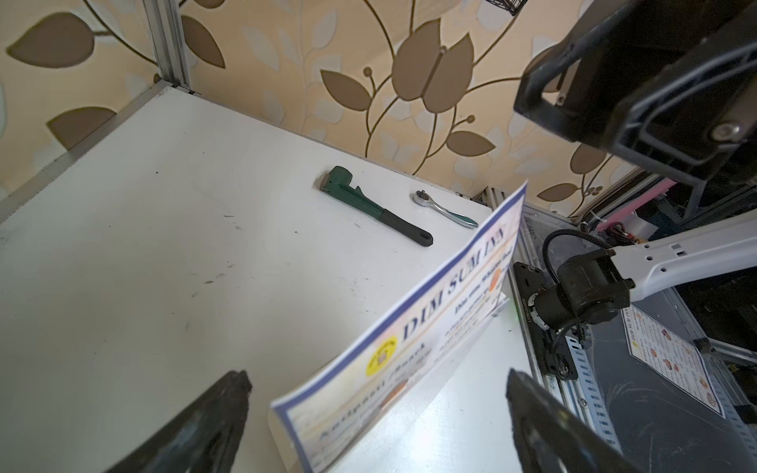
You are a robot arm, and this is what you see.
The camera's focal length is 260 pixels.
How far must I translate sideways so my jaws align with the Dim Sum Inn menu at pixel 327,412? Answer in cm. left by 2.6 cm
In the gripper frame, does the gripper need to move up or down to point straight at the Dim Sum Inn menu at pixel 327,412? down
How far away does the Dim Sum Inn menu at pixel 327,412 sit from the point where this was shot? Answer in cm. roughly 13.5 cm
